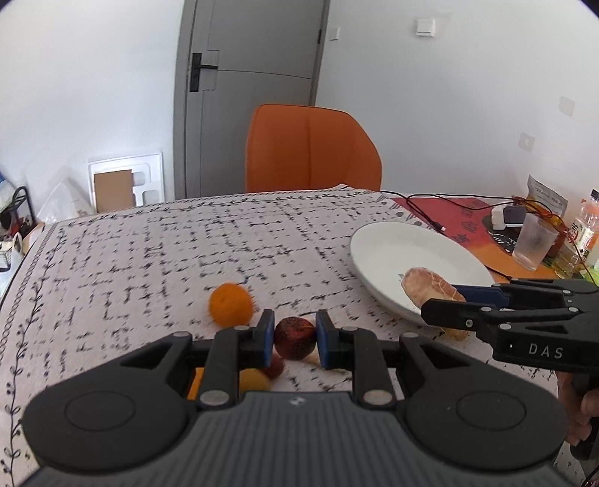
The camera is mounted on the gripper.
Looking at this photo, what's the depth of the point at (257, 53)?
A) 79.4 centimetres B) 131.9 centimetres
B)
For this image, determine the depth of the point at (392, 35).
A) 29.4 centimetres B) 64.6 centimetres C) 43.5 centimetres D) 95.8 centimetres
D)
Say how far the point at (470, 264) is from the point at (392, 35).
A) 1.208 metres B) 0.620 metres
A)
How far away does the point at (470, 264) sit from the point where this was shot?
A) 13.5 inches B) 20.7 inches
A)
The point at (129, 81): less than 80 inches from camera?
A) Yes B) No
A)
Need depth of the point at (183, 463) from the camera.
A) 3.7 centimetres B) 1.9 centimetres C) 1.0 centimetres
A)
